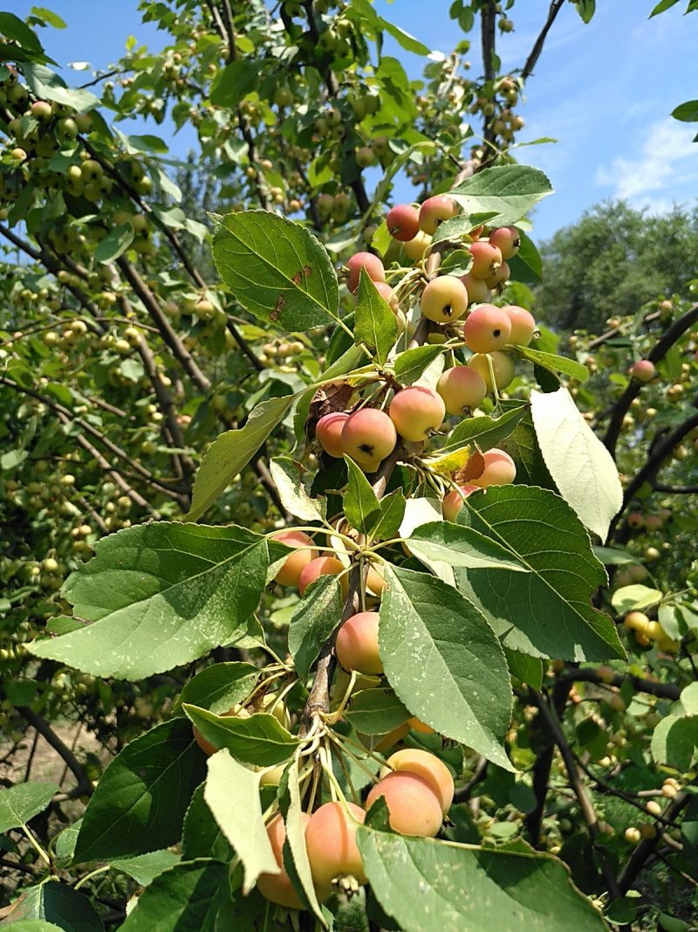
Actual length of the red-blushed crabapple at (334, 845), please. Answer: 0.029 m.
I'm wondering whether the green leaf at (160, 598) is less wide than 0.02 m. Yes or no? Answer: No.
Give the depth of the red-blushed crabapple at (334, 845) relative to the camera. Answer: 0.276 m.
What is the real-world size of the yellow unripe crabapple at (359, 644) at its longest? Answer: 0.020 m.
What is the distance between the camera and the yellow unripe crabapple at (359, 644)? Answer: 0.314 m.
